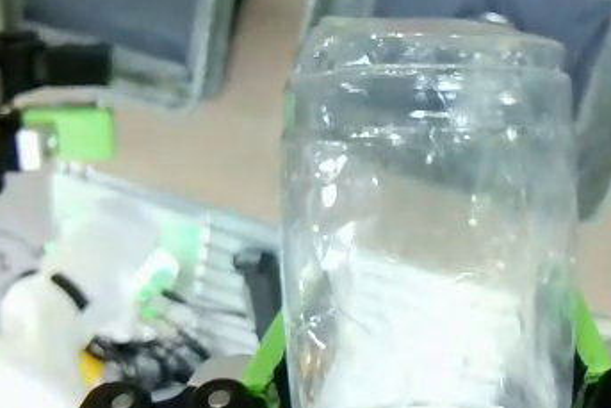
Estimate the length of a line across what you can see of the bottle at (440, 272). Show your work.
True size ≈ 5.3 cm
Endpoints: (282, 270), (572, 274)
Apparent size = √((572 − 282)² + (274 − 270)²) = 290 px
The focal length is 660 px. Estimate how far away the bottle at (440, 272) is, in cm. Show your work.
Depth = focal length × true size ÷ apparent size = 660 × 5.3 ÷ 290 = 12.1 cm
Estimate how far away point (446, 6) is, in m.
0.574
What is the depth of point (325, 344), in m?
0.114
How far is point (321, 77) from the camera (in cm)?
11.9
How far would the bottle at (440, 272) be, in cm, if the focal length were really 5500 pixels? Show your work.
Depth = focal length × true size ÷ apparent size = 5500 × 5.3 ÷ 290 = 100.5 cm
